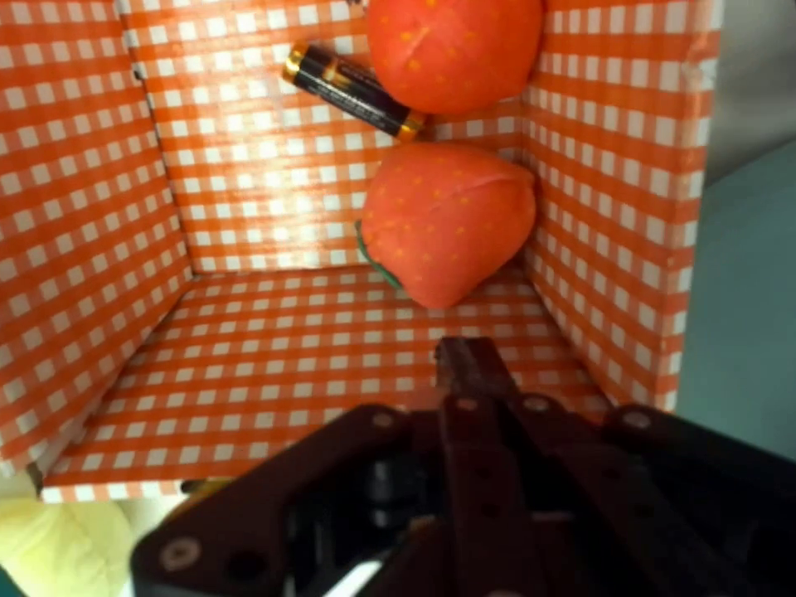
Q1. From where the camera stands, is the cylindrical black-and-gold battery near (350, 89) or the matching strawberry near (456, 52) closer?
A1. The matching strawberry.

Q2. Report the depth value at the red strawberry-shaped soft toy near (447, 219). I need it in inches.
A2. 7.5 in.

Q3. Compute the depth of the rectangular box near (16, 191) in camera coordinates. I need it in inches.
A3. 6.8 in.

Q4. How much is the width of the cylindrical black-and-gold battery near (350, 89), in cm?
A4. 1.5 cm.

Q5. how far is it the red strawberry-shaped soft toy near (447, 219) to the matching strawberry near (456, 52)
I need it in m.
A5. 0.049 m.

